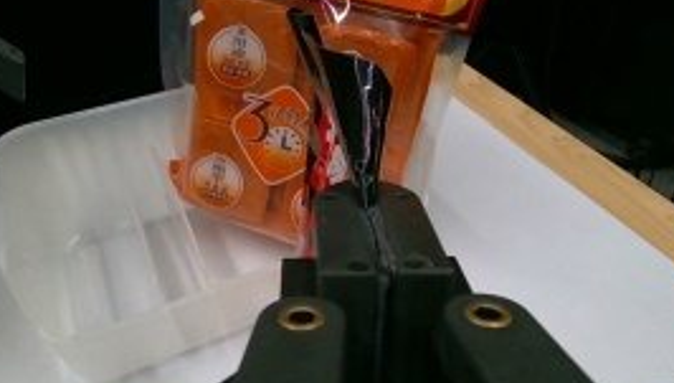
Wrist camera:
The surface at (447, 69) is farther from the camera than the surface at (497, 358) by 9.3 inches.
Of the surface at (244, 336) and the surface at (518, 145), the one with the larger depth is the surface at (518, 145).
In this image, the depth of the surface at (262, 188) is roughly 13.4 inches.
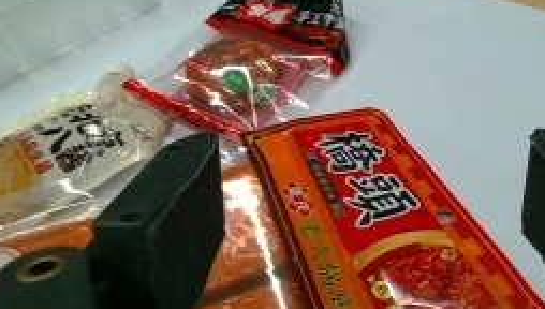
The surface at (5, 185) is farther from the camera than the surface at (271, 183) by 1.5 inches.
Of the surface at (485, 247) and the surface at (95, 232), the one with the larger depth is the surface at (485, 247).
In this image, the depth of the surface at (337, 200) is roughly 8.7 inches.
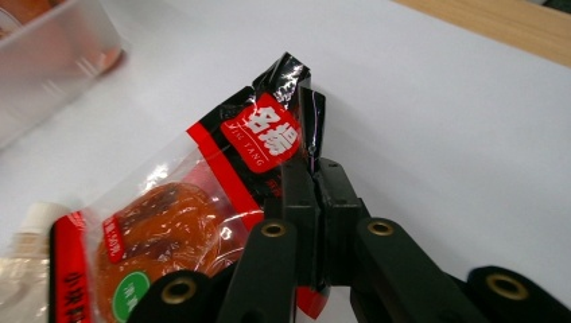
The surface at (128, 133) is farther from the camera than the surface at (274, 228) by 4.3 inches.
Of the surface at (296, 174) and the surface at (406, 197), the one with the larger depth is the surface at (406, 197).
In this image, the depth of the surface at (129, 295) is roughly 3.7 inches.
